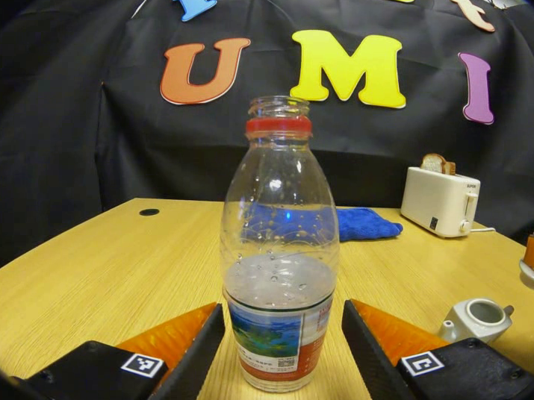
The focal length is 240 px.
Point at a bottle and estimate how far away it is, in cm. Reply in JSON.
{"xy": [280, 221], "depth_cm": 9.5}
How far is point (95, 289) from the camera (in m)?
0.212
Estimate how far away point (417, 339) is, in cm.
8.7
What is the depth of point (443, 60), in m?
0.510
